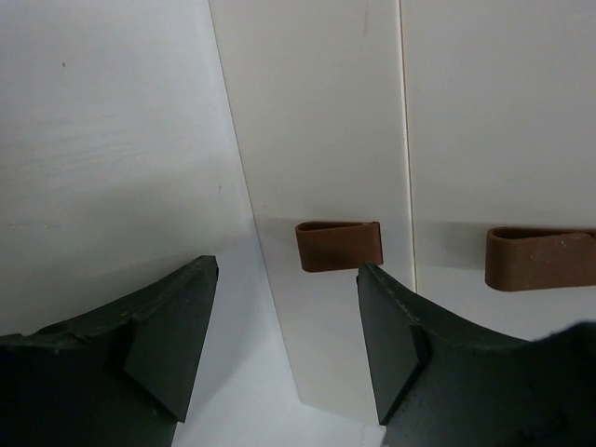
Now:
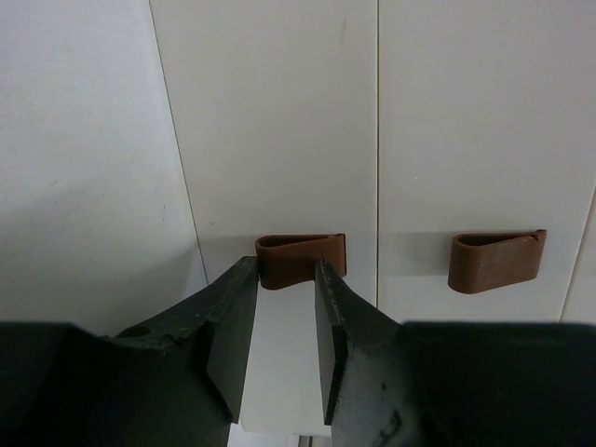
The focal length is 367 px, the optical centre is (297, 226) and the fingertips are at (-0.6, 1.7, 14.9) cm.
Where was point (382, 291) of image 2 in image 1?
[420, 282]
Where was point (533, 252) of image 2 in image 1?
[590, 253]
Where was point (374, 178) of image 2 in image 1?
[405, 166]
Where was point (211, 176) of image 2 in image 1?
[262, 164]
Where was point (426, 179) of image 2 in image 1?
[456, 167]
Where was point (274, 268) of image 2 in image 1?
[311, 252]
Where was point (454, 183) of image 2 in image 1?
[488, 171]
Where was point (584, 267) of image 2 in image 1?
out of view
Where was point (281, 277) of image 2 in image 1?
[320, 261]
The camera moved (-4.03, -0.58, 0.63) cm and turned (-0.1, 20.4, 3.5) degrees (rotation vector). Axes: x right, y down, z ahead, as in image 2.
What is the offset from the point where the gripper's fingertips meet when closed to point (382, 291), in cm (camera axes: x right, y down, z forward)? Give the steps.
Match in image 1: (420, 282)
Lens distortion: small
Without the rotation = (420, 282) rotated by (0.1, -20.4, -3.5) degrees = (288, 275)
Parallax in x = 288 − 382 = -94 px
Pixels from centre = 288 − 297 = -9 px
Depth = (focal length × move right − pixels from centre × move ahead) ÷ parallax = (367 × (-4.03) − (-9) × 0.63) ÷ (-94) = (-1479.01 − (-5.67)) ÷ (-94) = -1473.34 ÷ (-94) = 15.7 cm
Right of the camera = (x − centre x) × depth ÷ focal length = (382 − 297) × 15.7 ÷ 367 = 3.6 cm
Down from the camera = (y − centre y) × depth ÷ focal length = (291 − 226) × 15.7 ÷ 367 = 2.8 cm
From the fingertips = (right, down, depth) − fingertips = (3.6, 2.8, 15.7) − (-0.6, 1.7, 14.9) = (4.2, 1.1, 0.8) cm
If I closed now, would that point be between the fingertips? maybe
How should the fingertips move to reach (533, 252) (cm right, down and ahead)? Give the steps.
Match in image 1: (590, 253)
Lens distortion: small
Without the rotation = (590, 253) rotated by (0.1, -20.4, -3.5) degrees = (419, 236)
Parallax in x = 419 − 533 = -114 px
Pixels from centre = 419 − 297 = 122 px
Depth = (focal length × move right − pixels from centre × move ahead) ÷ parallax = (367 × (-4.03) − 122 × 0.63) ÷ (-114) = (-1479.01 − 76.86) ÷ (-114) = -1555.87 ÷ (-114) = 13.6 cm
Right of the camera = (x − centre x) × depth ÷ focal length = (533 − 297) × 13.6 ÷ 367 = 8.7 cm
Down from the camera = (y − centre y) × depth ÷ focal length = (252 − 226) × 13.6 ÷ 367 = 1.0 cm
From the fingertips = (right, down, depth) − fingertips = (8.7, 1.0, 13.6) − (-0.6, 1.7, 14.9) = (9.3, -0.7, -1.3) cm
If I closed now, would that point be between the fingertips? no
